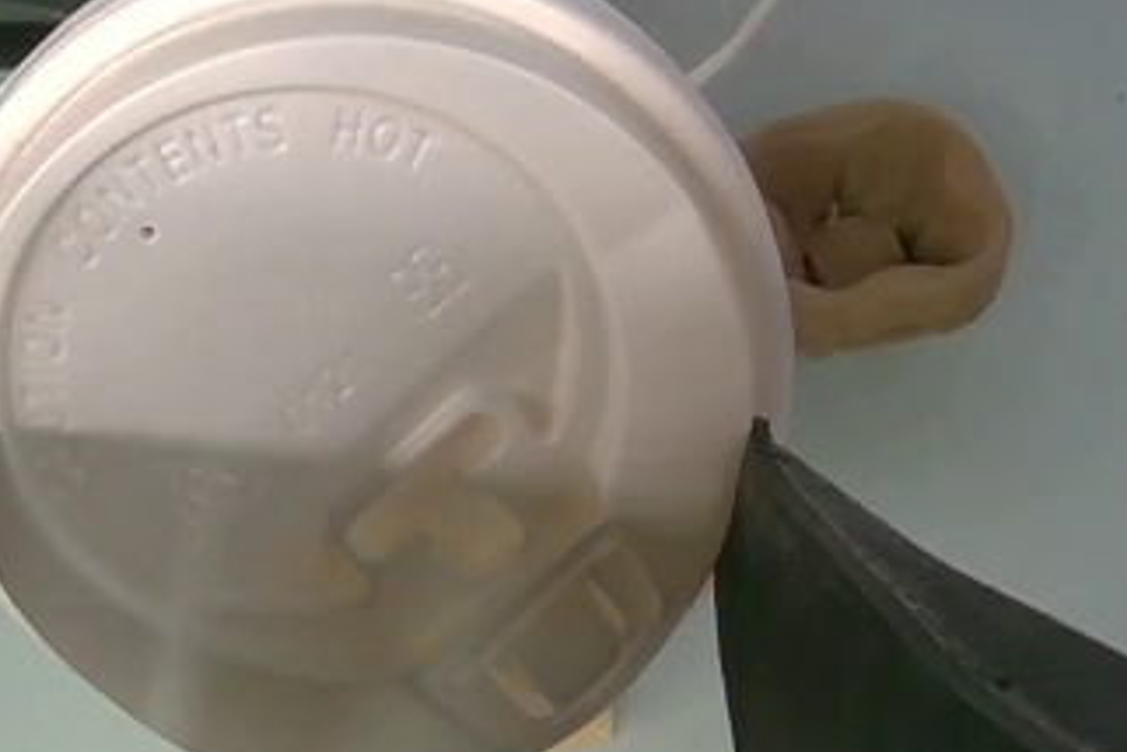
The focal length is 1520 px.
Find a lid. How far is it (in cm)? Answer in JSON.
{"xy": [351, 302], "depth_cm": 14.0}
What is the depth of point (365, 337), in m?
0.14
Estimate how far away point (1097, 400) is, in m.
0.64
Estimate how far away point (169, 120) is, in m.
0.14
